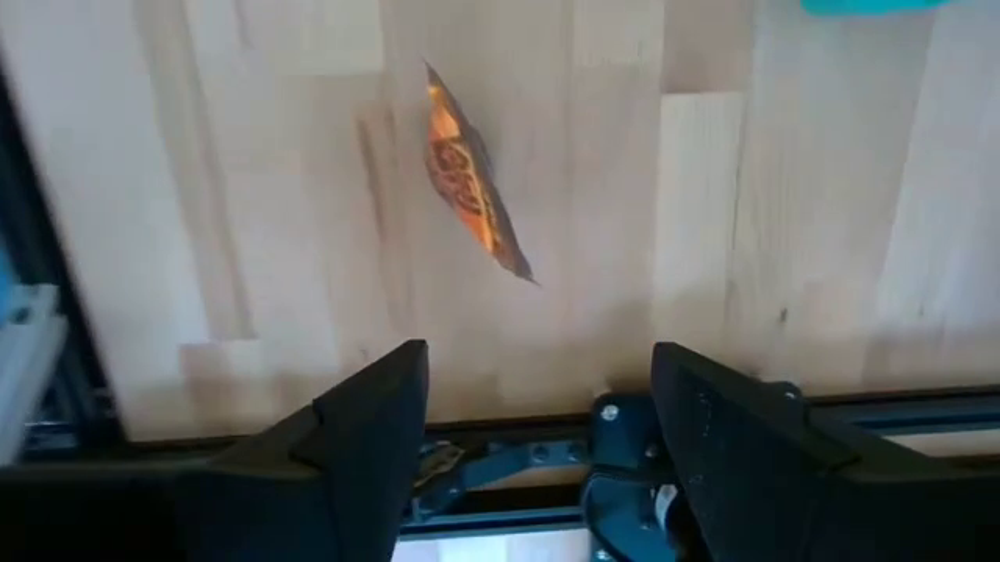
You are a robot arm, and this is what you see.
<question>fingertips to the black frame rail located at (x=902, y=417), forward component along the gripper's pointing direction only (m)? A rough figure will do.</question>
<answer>0.17</answer>
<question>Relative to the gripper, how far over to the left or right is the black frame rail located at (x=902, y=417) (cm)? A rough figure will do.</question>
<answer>24 to the right</answer>
